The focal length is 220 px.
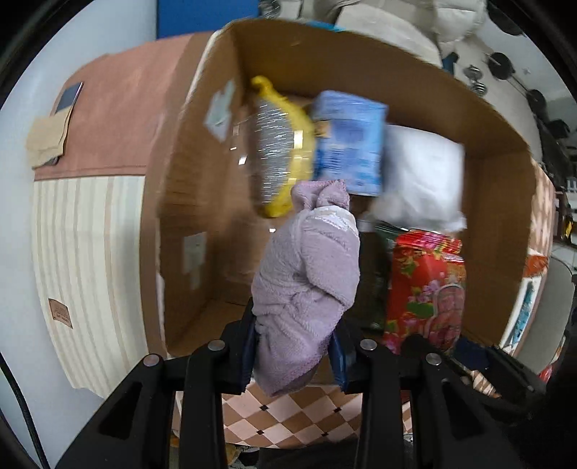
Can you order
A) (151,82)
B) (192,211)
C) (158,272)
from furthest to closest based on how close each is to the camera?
1. (151,82)
2. (192,211)
3. (158,272)

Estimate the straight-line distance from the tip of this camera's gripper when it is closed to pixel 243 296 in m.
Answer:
0.108

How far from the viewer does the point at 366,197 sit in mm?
211

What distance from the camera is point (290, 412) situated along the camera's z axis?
27.0 cm

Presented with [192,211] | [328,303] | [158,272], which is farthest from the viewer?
[192,211]

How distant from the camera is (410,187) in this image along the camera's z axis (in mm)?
171

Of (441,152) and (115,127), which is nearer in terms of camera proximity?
(441,152)

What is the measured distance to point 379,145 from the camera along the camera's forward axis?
0.568 feet

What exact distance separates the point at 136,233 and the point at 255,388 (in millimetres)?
258

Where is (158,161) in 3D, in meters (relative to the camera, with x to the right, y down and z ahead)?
(-0.149, -0.094, 0.210)

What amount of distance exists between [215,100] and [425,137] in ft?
0.621

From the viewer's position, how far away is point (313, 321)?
72mm

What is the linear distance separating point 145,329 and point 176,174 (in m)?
0.238

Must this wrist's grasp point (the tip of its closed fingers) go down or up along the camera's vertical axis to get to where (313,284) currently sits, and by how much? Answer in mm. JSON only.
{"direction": "up", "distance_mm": 21}

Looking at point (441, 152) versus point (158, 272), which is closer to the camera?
point (158, 272)

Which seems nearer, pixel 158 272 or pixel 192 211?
pixel 158 272

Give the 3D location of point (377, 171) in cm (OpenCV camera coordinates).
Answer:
(7.9, -6.4, 18.0)

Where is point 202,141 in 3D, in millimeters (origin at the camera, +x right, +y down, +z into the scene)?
(-63, -74, 141)

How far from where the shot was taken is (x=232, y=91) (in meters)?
0.156

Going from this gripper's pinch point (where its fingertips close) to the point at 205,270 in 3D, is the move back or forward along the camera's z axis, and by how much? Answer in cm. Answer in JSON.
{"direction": "forward", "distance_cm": 6.7}

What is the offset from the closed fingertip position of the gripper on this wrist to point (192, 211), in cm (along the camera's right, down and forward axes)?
(-7.2, -5.8, 2.3)

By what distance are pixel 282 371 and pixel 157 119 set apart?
0.920 ft

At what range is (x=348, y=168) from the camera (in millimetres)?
180

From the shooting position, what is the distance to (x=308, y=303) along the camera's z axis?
7.3 centimetres

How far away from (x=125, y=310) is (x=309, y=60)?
36.2cm

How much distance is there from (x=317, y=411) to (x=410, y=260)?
0.953 ft

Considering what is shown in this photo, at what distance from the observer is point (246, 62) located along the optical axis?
146 millimetres
